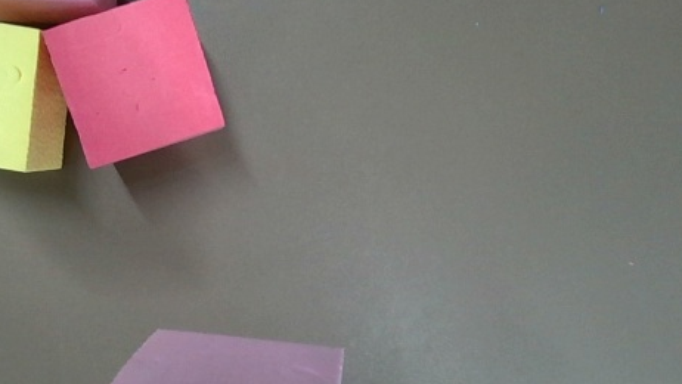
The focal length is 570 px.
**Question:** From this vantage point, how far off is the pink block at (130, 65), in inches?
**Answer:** The camera is 9.4 inches from the pink block at (130, 65).

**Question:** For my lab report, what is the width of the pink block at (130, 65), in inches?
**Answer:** My estimate is 2.4 inches.

